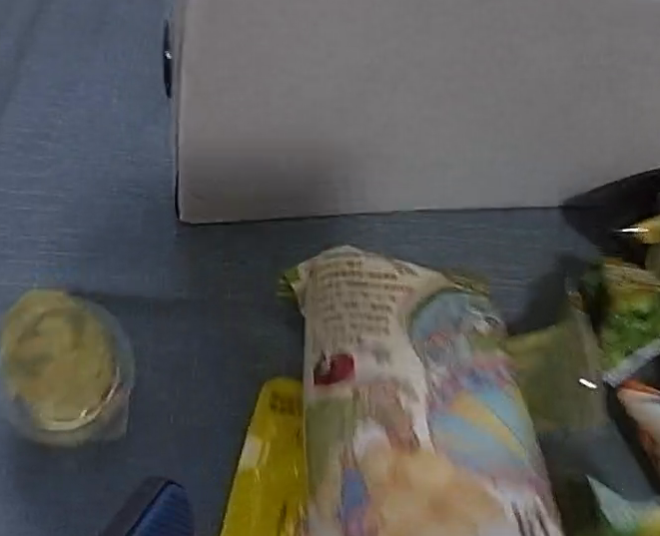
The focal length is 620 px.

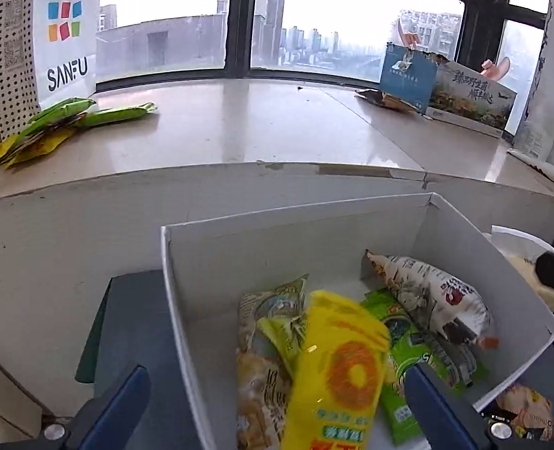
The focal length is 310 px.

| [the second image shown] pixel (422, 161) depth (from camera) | 37 cm. |
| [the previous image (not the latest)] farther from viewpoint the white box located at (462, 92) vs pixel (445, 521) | The white box located at (462, 92). |
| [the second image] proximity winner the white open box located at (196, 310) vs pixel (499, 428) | Pixel (499, 428). |
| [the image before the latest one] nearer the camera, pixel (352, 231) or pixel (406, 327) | Pixel (406, 327). |
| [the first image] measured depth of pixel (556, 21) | 15 cm. |
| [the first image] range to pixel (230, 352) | 20 cm. |
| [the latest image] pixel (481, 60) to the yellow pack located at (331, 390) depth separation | 57 cm. |
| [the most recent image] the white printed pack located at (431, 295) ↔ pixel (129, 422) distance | 27 cm. |
